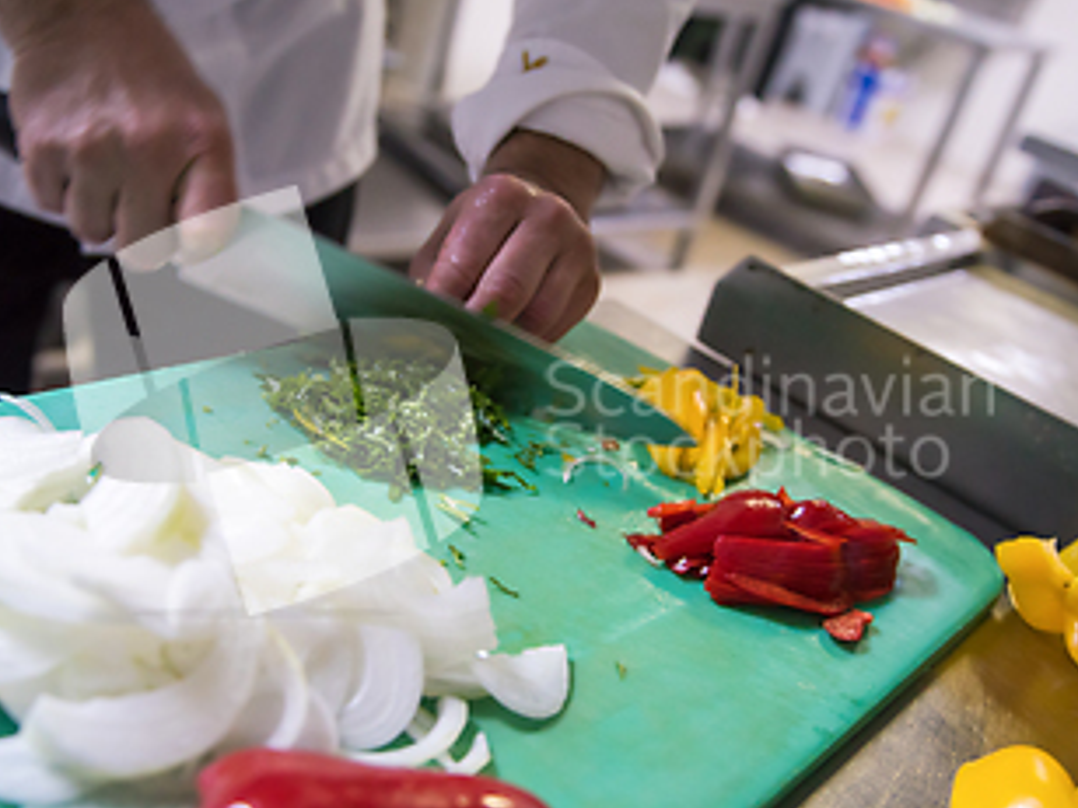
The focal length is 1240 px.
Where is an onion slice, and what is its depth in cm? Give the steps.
Location: (152, 715)
Endpoints: (50, 757), (253, 673)
Apparent size = √((253 - 50)² + (757 - 673)²) = 220 px
True size ≈ 5.4 cm
Distance from the camera = focal length · true size / apparent size = 1240 · 5.4 / 220 = 30.4 cm
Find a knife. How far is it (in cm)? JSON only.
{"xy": [383, 299], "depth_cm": 48.6}
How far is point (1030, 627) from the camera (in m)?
0.465
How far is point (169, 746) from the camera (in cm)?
30.3
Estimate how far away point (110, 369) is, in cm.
46.4
